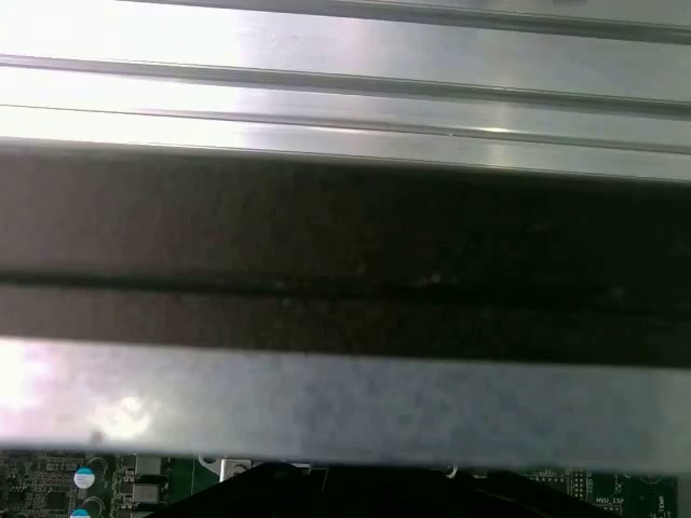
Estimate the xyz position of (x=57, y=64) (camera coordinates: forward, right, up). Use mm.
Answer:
(203, -137, 96)

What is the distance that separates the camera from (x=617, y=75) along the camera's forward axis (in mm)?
209

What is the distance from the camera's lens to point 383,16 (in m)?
0.209

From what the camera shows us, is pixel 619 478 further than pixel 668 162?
No

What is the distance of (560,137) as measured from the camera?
0.680 ft

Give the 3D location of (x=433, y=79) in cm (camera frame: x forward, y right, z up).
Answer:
(20.8, 4.4, 9.0)

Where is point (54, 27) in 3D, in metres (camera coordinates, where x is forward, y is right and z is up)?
(0.204, -0.139, 0.114)

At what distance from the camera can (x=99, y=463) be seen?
165mm

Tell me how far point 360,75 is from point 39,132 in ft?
0.508

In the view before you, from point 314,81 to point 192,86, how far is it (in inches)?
2.30

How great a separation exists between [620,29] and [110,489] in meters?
0.312

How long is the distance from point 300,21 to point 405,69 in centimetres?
5.7

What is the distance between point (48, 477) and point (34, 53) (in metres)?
0.191

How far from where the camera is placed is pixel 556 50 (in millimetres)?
210

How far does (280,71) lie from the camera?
0.206m

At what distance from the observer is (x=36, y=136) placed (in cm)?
20.0

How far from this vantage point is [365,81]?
207 millimetres

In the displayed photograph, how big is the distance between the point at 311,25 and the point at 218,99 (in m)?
0.058

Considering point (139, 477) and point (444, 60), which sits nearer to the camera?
point (139, 477)

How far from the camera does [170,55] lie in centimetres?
20.5

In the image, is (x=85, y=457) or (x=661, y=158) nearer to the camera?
(x=85, y=457)
